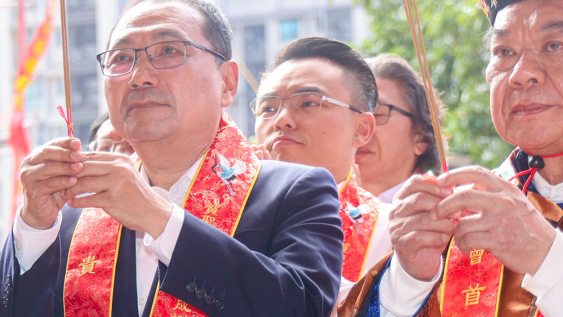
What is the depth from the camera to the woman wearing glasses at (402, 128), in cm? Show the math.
Edge pixels: (367, 60), (396, 193)
True span across the view ≈ 35.5 cm
Apparent span = √((396 − 367)² + (193 − 60)²) = 136 px
Focal length ≈ 1270 px
Depth = focal length × true span ÷ apparent span = 1270 × 35.5 ÷ 136 = 331.5 cm
